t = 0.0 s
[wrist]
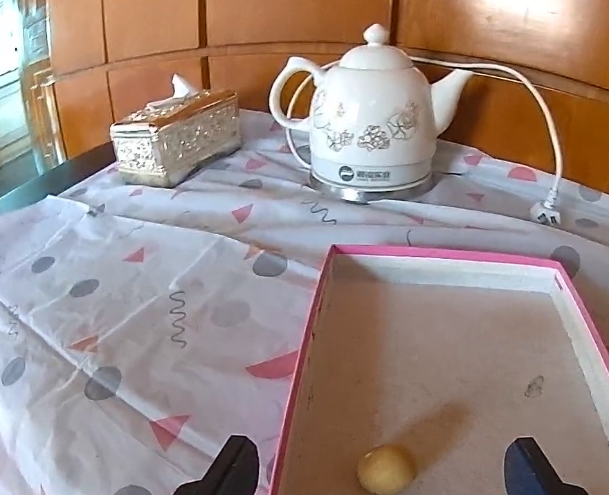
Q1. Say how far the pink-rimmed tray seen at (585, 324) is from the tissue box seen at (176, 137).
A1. 52.7 cm

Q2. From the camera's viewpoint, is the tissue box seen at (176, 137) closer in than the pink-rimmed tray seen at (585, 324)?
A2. No

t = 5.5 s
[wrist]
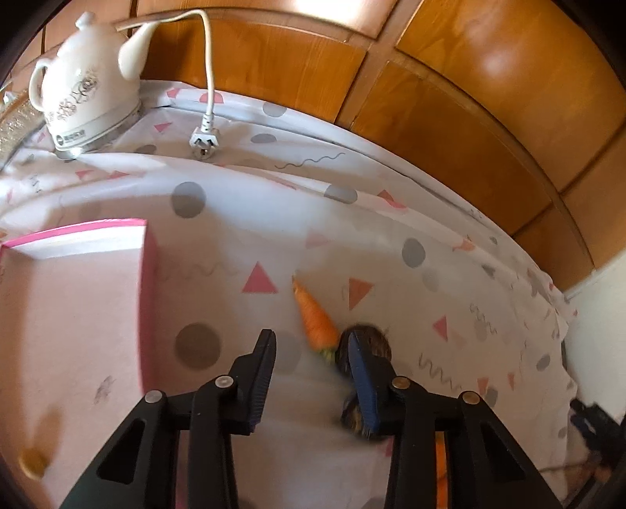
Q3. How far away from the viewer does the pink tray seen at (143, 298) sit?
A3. 11.9 cm

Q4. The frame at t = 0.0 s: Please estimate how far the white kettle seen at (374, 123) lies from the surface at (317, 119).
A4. 6.9 cm

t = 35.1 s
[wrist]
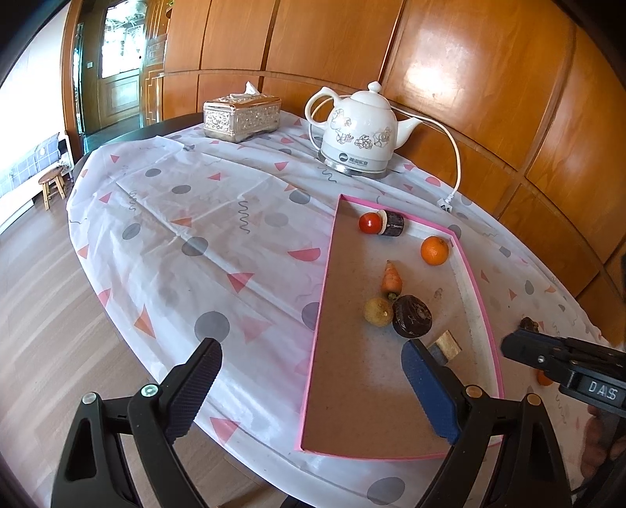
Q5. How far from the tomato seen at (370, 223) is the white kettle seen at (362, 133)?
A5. 21.3 cm

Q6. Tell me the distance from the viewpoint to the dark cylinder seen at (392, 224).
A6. 29.5 cm

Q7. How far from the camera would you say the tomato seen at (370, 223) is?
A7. 29.9 cm

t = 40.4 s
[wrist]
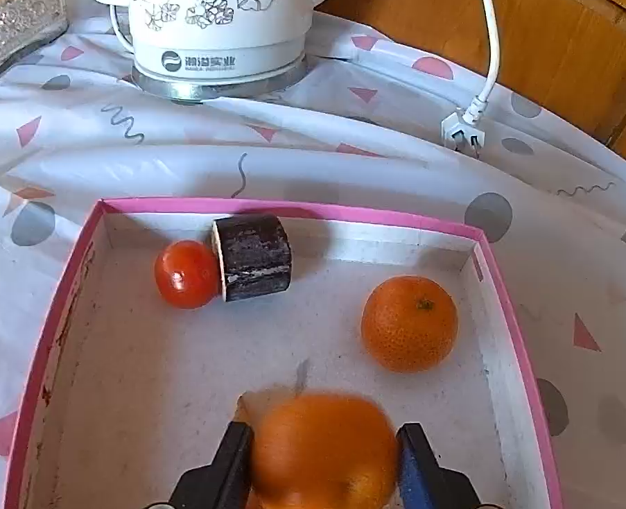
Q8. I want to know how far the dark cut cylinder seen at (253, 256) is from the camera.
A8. 16.7 cm

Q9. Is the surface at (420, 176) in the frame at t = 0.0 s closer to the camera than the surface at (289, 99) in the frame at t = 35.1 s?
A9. Yes

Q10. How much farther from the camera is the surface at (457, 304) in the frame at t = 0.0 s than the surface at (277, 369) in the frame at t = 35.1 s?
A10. 12.8 cm

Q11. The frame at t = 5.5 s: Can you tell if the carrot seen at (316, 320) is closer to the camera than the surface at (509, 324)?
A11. Yes

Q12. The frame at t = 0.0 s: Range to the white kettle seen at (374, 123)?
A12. 43.6 cm

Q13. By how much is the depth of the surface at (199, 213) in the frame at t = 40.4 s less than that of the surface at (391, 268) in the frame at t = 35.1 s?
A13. 6.4 cm

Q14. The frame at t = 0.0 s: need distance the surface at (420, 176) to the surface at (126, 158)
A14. 41.3 cm

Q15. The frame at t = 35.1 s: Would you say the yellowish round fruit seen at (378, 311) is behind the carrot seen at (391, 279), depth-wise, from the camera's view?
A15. No

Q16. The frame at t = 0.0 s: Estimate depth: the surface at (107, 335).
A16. 31.1 cm

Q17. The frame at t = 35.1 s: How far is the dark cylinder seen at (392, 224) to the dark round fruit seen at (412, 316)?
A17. 13.8 cm

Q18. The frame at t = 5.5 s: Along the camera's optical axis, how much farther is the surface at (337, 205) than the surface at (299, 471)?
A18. 9.3 cm

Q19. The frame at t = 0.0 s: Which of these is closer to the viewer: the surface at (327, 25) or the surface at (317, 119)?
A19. The surface at (317, 119)

